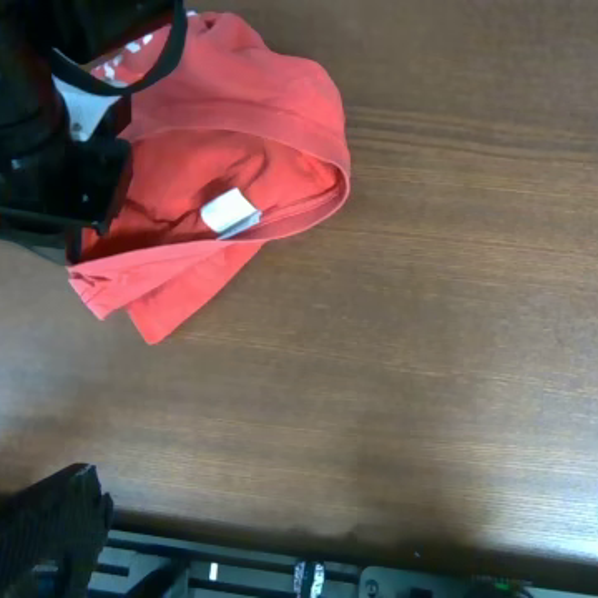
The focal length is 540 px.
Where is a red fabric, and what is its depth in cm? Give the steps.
Position in the image: (236, 123)
Edge pixels: (134, 324), (293, 58)
Size in the image = √((293 − 134)² + (324 − 58)²) = 310 px
Actual size ≈ 23.4 cm
Depth = focal length × actual size ÷ size in the image = 540 × 23.4 ÷ 310 = 40.8 cm
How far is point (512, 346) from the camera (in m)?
0.418
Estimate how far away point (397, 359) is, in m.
0.426
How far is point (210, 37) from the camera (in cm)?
38.4
